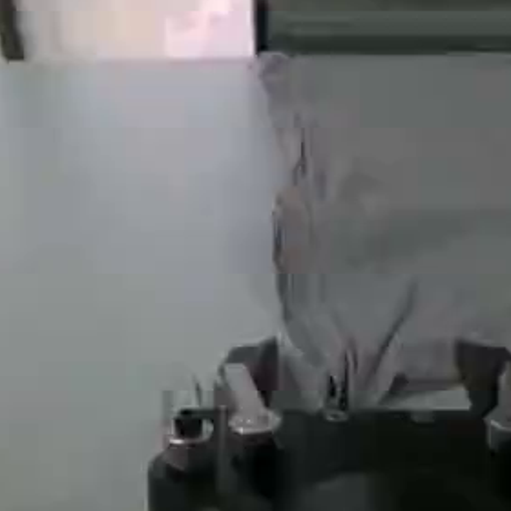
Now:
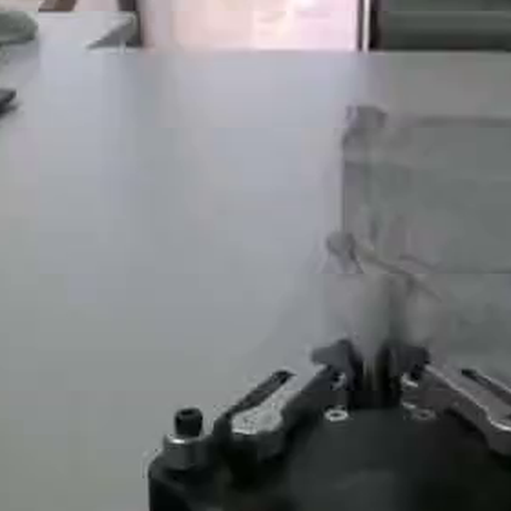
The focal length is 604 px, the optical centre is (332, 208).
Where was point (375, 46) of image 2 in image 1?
[265, 48]
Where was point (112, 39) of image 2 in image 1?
out of view
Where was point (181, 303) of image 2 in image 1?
out of view
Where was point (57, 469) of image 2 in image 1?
out of view
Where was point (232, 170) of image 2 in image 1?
[44, 207]
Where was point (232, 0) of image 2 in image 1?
[119, 8]
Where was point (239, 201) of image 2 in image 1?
[42, 248]
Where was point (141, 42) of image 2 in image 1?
[21, 55]
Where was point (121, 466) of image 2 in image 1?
out of view
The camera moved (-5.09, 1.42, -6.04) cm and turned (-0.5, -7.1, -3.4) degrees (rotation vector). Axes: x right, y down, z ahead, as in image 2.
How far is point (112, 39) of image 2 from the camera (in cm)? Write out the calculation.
Same point in image 1: out of view, so can't triangulate
Depth by eye ≈ 77.2 cm
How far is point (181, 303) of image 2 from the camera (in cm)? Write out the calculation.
Same point in image 1: out of view, so can't triangulate
Depth by eye ≈ 29.0 cm
